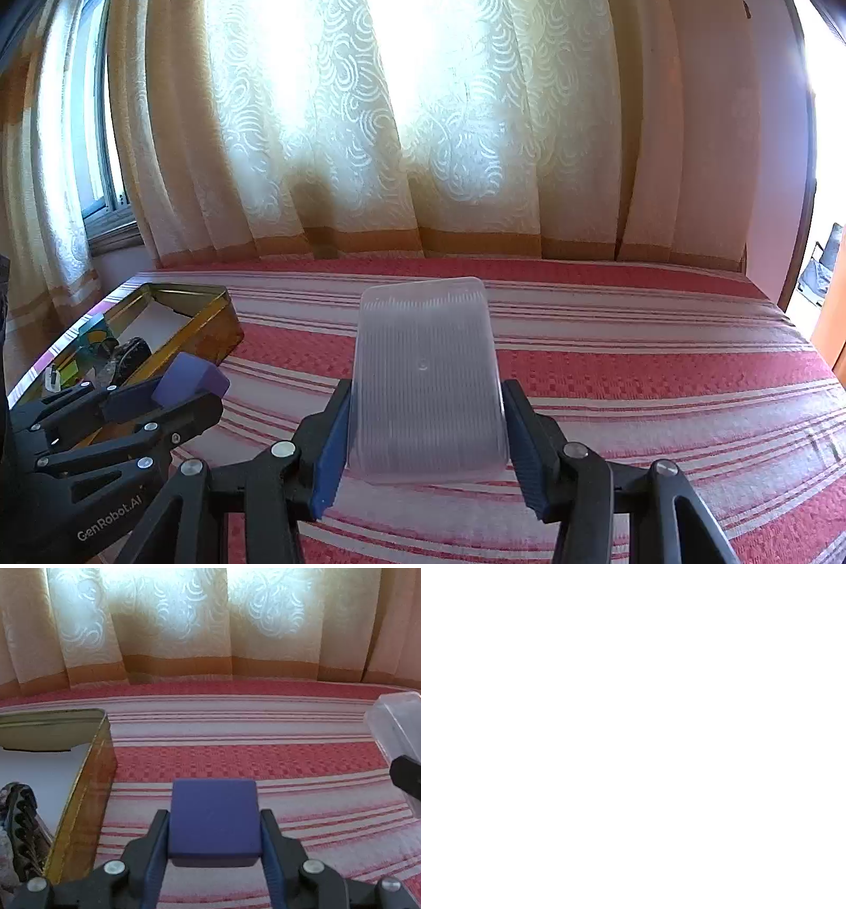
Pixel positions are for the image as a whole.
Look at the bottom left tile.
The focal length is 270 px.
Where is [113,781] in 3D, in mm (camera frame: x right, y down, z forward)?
(-84, 36, 217)

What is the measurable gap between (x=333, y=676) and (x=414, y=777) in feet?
1.201

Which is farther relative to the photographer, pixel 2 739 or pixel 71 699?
pixel 71 699

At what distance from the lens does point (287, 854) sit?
8.1 centimetres

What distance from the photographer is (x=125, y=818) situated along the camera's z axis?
0.184m

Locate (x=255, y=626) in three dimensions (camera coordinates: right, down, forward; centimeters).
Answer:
(6.6, -16.6, 36.6)

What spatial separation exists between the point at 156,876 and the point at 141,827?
10.3cm

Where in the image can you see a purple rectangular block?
(213, 816)

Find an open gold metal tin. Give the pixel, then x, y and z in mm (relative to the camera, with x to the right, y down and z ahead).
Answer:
(90, 782), at (-79, 28, 159)

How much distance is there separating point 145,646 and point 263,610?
180 millimetres

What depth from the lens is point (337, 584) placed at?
33.9 centimetres

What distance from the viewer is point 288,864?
7.6 centimetres

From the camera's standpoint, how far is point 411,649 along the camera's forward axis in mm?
403

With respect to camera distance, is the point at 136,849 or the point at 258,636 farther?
the point at 258,636

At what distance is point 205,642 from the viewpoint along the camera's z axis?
36.1 cm

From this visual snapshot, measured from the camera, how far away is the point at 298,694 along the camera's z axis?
37.4cm

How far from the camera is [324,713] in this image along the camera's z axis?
329 millimetres

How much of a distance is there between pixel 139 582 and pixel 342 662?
356 mm

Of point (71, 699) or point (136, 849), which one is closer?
point (136, 849)
